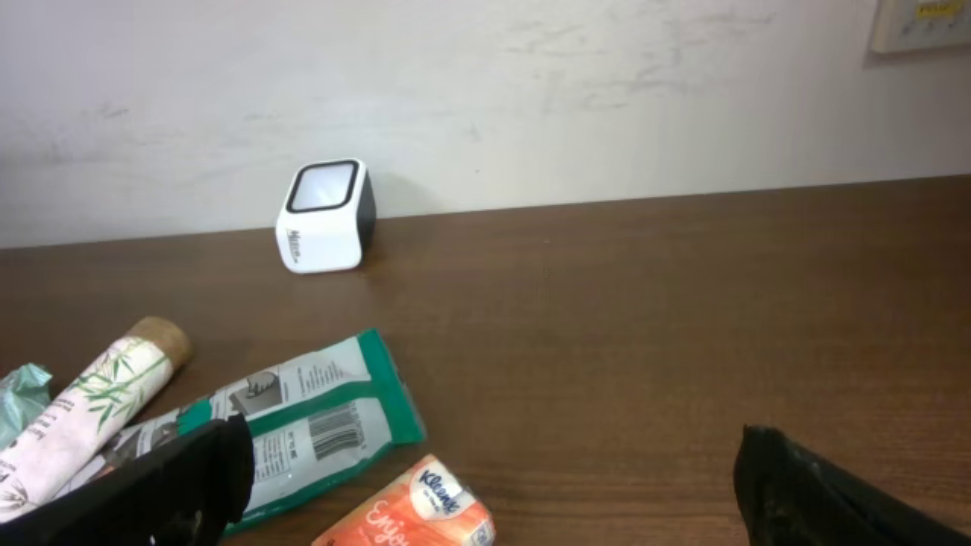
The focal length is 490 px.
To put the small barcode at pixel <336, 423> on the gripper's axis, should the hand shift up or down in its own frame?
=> For pointing at the small barcode at pixel <336, 423>, the required vertical shift in the gripper's own frame is down.
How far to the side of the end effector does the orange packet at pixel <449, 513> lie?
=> For the orange packet at pixel <449, 513>: 1.5 cm left.
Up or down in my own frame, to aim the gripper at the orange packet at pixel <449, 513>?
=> To aim directly at the orange packet at pixel <449, 513>, the end effector must shift, in its own frame, down.
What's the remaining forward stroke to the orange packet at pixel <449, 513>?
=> That'd be 9.3 cm.
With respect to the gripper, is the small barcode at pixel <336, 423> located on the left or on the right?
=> For the small barcode at pixel <336, 423>, it's left.
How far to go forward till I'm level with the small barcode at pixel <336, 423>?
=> 17.5 cm or so.
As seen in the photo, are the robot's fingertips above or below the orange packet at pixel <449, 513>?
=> In the photo, the robot's fingertips are above the orange packet at pixel <449, 513>.
